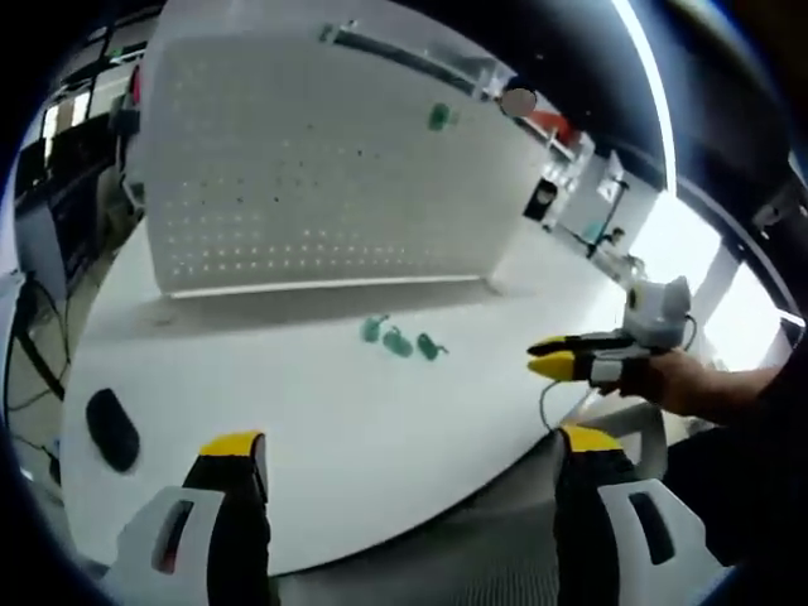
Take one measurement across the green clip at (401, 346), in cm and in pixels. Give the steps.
True size ≈ 4.9 cm
Edges: (386, 332), (410, 355)
Size in the image = √((410 − 386)² + (355 − 332)²) = 33 px
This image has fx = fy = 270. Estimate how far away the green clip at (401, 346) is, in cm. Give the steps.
Distance = focal length × true size ÷ size in the image = 270 × 4.9 ÷ 33 = 40.1 cm
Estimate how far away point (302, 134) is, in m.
0.265
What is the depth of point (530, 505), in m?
0.242
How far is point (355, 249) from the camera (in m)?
0.432
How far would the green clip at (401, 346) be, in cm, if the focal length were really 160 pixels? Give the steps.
Distance = focal length × true size ÷ size in the image = 160 × 4.9 ÷ 33 = 23.8 cm
